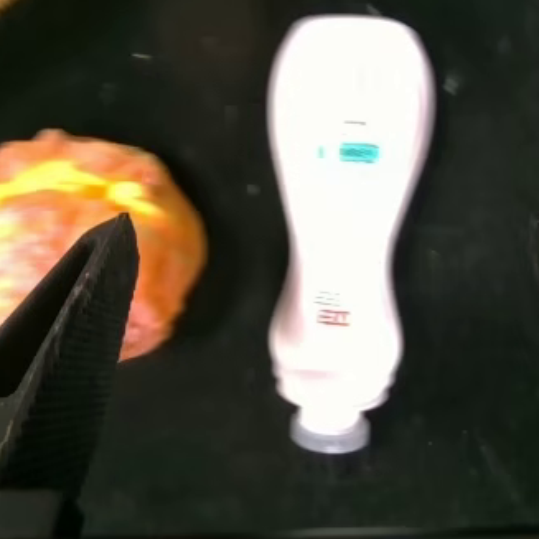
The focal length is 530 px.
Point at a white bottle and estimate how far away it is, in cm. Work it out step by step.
Pixel: (353, 96)
Opposite edges: (351, 17), (351, 450)
Apparent span = 450 - 17 = 433 px
True span: about 13.6 cm
Depth = focal length * true span / apparent span = 530 * 13.6 / 433 = 16.6 cm
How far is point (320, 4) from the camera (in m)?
0.180
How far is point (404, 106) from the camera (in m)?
0.155
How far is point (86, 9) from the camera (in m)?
0.182
